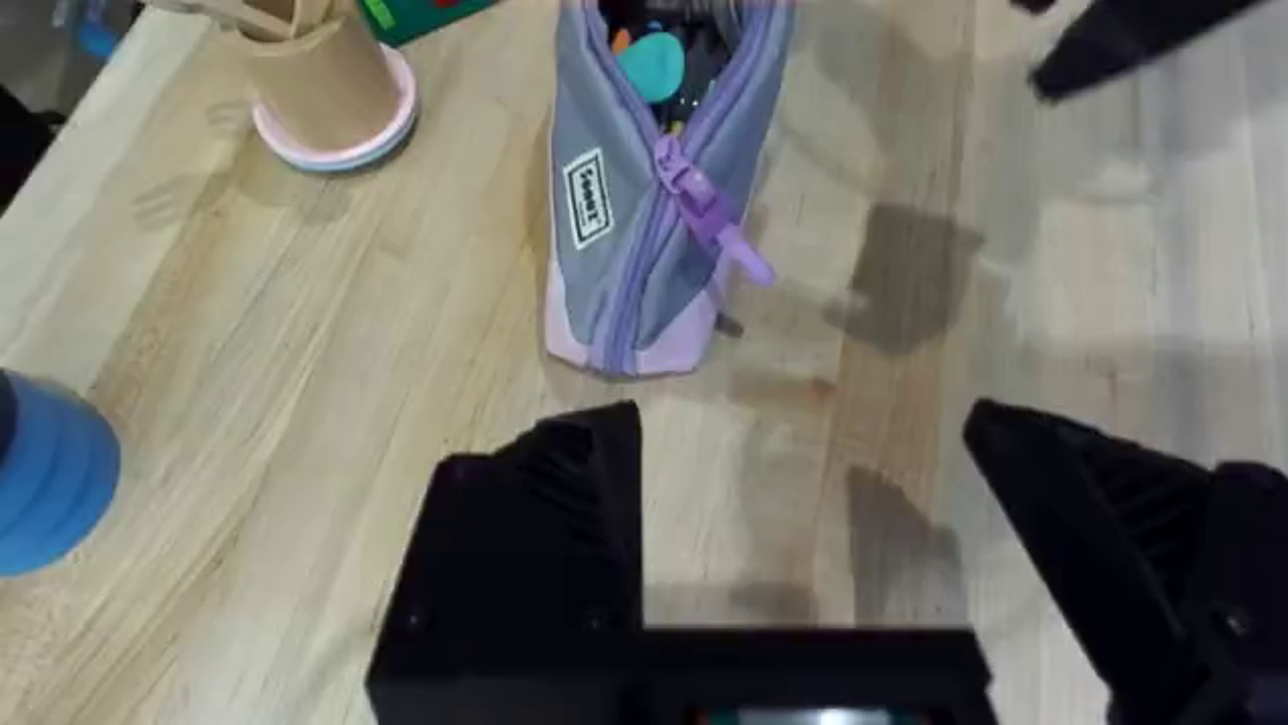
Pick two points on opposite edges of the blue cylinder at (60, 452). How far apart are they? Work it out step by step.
Physical size ~ 6.7 cm
Edge pixels: (60, 389), (60, 558)
Apparent size = 558 - 389 = 169 px
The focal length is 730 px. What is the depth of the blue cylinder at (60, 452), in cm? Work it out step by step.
Depth = focal length * physical size / apparent size = 730 * 6.7 / 169 = 28.9 cm
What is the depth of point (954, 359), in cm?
33.1
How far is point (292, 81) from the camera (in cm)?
31.6
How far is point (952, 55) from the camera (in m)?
0.40
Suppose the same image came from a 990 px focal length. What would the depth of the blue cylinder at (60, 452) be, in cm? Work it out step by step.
Depth = focal length * physical size / apparent size = 990 * 6.7 / 169 = 39.2 cm
